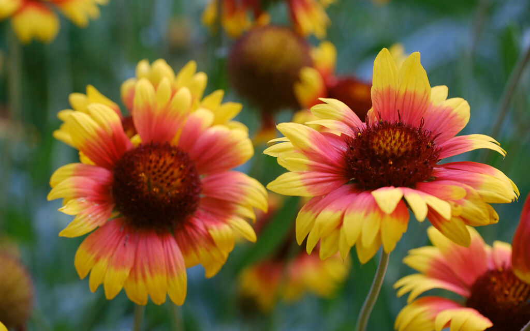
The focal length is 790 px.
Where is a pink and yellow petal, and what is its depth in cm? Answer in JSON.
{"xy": [480, 180], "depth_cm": 21.6}
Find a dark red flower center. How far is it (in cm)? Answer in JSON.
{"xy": [391, 155], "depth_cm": 23.1}
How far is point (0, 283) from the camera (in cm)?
28.9
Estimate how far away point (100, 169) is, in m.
0.258
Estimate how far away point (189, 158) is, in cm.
27.0
